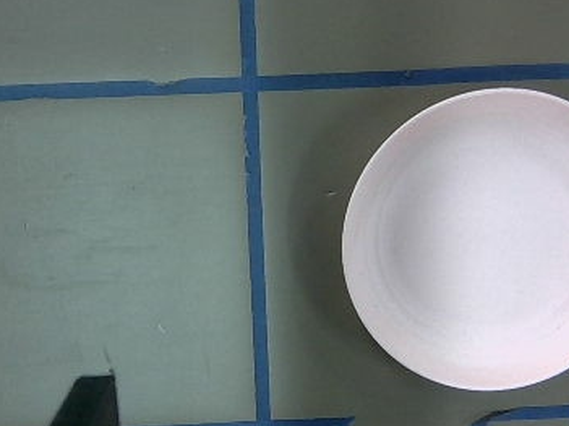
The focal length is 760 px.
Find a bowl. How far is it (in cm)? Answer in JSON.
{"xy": [498, 225], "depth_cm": 50.1}
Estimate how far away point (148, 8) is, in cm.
46.9
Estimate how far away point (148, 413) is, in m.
0.52
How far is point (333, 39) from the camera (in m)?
0.48
